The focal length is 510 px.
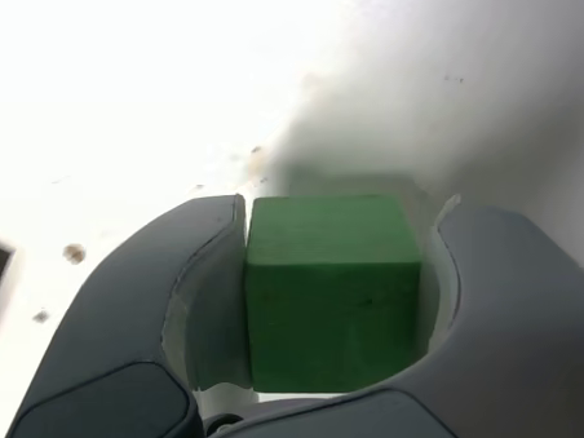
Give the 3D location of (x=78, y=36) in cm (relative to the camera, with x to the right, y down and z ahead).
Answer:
(-7.0, -5.9, 16.1)

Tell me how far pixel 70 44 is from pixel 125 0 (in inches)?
0.95

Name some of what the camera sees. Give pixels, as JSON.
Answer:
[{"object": "green cube", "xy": [330, 290]}]

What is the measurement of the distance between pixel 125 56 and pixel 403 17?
0.289 feet

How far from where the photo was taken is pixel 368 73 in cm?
16.5

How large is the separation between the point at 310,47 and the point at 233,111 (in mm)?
32

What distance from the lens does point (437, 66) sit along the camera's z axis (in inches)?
6.47

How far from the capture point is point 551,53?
0.534 feet

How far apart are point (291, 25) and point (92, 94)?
0.07 m

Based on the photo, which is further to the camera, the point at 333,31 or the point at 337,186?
the point at 337,186

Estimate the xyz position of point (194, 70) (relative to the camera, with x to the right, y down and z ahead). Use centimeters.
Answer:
(-3.2, -4.9, 16.5)

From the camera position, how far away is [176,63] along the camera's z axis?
165 millimetres

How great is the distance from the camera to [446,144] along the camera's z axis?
0.17 m

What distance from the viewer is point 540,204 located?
18.3cm

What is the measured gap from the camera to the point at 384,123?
17.2 centimetres

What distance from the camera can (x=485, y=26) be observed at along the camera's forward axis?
0.524ft
